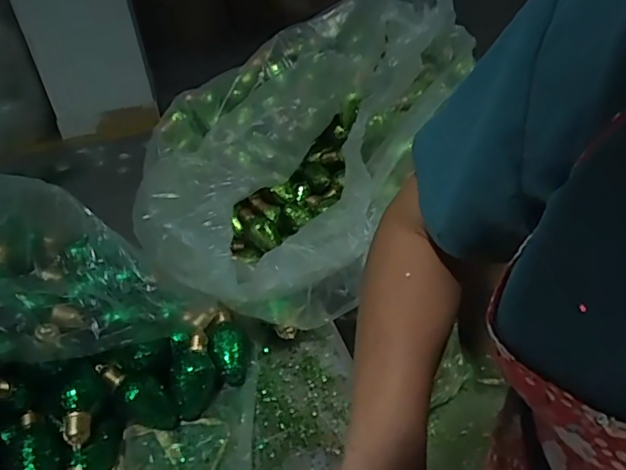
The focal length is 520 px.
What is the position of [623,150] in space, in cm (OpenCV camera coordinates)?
(12.0, -3.3, 20.8)

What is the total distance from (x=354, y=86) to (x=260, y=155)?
194mm

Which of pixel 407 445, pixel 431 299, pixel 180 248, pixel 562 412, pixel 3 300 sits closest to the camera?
pixel 562 412

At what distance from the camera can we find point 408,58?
0.695 meters

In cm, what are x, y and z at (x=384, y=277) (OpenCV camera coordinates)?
(5.2, 3.0, 37.7)

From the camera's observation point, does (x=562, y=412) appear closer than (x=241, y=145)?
Yes

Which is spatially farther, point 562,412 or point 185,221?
point 185,221

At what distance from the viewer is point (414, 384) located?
336 mm

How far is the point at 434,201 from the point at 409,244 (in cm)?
4.5

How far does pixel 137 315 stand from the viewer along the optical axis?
0.560 meters

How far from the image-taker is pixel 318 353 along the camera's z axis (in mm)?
650

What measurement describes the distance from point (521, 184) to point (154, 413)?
0.458 m

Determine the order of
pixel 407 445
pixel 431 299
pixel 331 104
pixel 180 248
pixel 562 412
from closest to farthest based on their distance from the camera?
pixel 562 412 < pixel 407 445 < pixel 431 299 < pixel 180 248 < pixel 331 104

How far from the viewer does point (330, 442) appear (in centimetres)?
55.8

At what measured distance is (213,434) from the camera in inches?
22.31

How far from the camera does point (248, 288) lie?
529 mm

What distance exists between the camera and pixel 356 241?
2.142 feet

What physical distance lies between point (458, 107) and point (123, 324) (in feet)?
1.307

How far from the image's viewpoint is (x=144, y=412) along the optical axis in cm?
56.3

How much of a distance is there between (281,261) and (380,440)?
0.966 ft

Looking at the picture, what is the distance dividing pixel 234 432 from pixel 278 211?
0.418 m

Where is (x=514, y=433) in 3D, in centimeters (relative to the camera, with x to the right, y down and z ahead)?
(13.3, 13.1, 35.1)

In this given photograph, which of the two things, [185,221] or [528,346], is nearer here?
[528,346]
